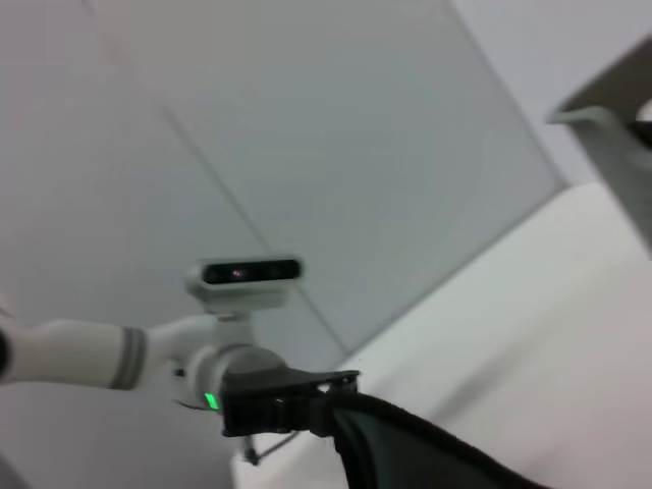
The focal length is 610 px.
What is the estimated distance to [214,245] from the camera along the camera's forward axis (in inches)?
31.78

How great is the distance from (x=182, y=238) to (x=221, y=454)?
0.291 metres

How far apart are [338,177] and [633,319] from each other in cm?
42.9

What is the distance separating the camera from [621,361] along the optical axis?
0.497 metres

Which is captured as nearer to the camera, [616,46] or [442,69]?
[616,46]

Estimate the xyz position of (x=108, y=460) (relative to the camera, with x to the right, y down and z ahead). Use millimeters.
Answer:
(-282, 271, 783)

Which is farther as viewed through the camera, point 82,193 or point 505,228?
point 505,228

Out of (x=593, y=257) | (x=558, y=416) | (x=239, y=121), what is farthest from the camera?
(x=239, y=121)

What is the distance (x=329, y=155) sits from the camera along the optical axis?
0.843 metres

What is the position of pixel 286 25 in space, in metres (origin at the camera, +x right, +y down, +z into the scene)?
(-0.061, -0.290, 0.817)

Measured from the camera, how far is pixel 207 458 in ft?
2.675

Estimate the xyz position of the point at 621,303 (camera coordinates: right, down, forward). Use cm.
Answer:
(26.5, 5.2, 57.0)

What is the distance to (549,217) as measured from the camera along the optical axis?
0.891 meters

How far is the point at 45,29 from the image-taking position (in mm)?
740

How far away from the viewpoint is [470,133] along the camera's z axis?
35.39 inches

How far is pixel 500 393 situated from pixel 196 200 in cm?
44.8

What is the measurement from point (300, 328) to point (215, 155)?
0.857 feet

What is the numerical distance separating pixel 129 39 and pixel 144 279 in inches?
11.76

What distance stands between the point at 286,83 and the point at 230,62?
76 mm

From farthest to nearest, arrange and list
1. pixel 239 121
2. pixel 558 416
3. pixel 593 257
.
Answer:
pixel 239 121, pixel 593 257, pixel 558 416

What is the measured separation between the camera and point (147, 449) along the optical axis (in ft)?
2.603

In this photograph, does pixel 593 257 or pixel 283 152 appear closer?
pixel 593 257

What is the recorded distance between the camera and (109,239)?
777 mm
